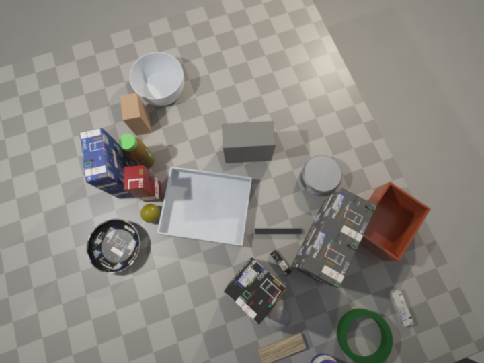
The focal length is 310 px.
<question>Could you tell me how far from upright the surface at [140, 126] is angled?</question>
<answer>approx. 0°</answer>
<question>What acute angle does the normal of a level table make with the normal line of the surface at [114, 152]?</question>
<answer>approx. 90°</answer>
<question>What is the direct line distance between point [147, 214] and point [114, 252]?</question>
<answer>approx. 4.3 inches</answer>
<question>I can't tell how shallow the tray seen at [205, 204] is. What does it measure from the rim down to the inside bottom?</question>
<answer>approx. 1.0 inches</answer>
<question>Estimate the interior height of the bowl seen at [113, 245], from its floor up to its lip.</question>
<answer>approx. 0.9 inches</answer>
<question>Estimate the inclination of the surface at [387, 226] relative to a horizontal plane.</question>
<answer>approx. 0°</answer>
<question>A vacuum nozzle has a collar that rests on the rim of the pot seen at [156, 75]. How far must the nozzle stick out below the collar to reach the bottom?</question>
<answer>approx. 2.0 inches</answer>
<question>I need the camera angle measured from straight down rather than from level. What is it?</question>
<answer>approx. 14°</answer>
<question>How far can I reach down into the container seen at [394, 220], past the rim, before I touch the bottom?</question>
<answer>approx. 2.4 inches</answer>
